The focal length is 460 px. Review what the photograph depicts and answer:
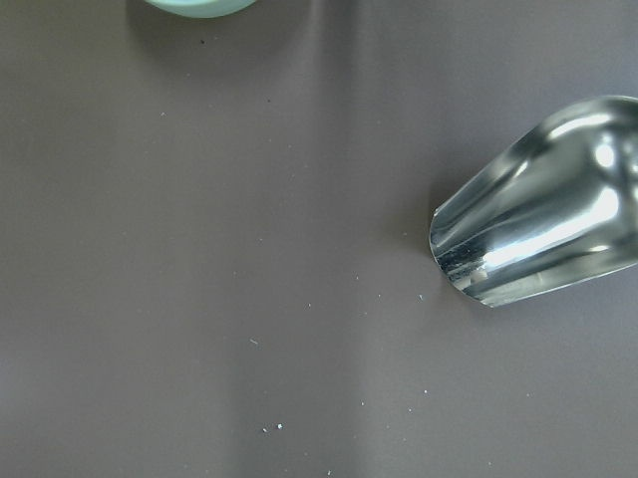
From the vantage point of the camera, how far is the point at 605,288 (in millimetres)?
298

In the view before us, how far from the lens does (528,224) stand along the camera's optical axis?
0.922 feet

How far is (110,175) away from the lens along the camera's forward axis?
33.5 cm

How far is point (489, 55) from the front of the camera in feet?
1.01

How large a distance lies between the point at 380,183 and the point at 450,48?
102 millimetres

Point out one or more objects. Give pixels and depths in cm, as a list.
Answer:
- metal scoop (538,234): 28.0 cm

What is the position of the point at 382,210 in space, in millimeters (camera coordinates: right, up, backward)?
(43, 18, -314)

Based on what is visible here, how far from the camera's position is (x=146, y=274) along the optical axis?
1.087ft

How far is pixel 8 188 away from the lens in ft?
1.13

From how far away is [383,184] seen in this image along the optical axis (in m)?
0.31

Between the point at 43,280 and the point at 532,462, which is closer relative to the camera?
the point at 532,462

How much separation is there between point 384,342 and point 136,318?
0.18m

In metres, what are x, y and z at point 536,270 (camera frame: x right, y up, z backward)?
(0.134, -0.020, -0.283)

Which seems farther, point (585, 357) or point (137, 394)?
point (137, 394)

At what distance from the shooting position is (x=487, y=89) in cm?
30.7

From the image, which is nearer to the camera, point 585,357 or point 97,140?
point 585,357

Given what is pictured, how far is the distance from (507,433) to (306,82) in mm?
274

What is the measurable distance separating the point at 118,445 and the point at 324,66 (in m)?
0.31
